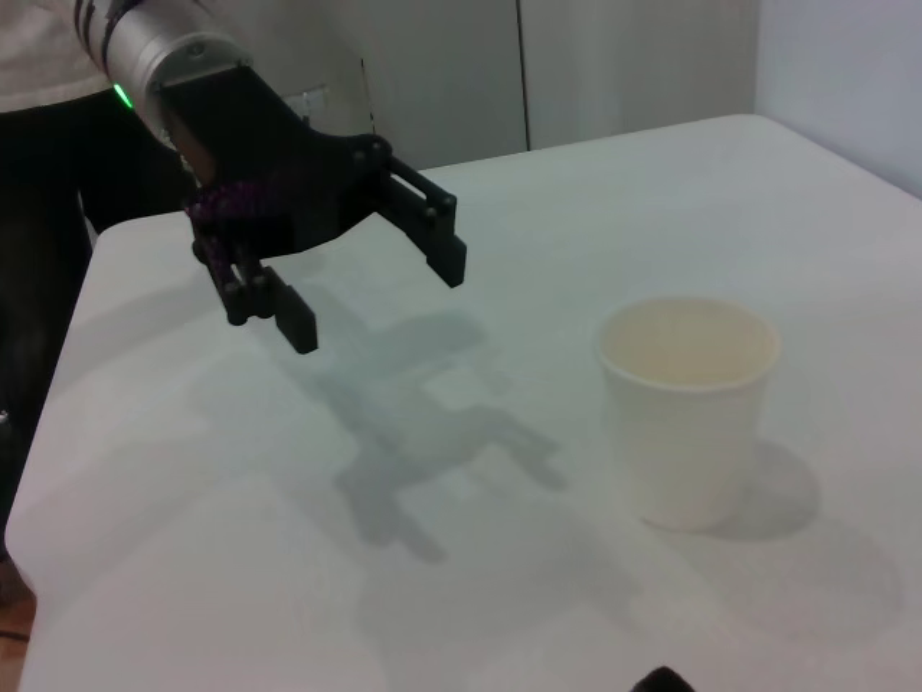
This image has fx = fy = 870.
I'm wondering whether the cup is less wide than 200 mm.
yes
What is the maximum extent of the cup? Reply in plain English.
The physical length of the cup comes to roughly 99 mm.
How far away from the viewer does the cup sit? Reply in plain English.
The z-distance from the camera to the cup is 336 mm.
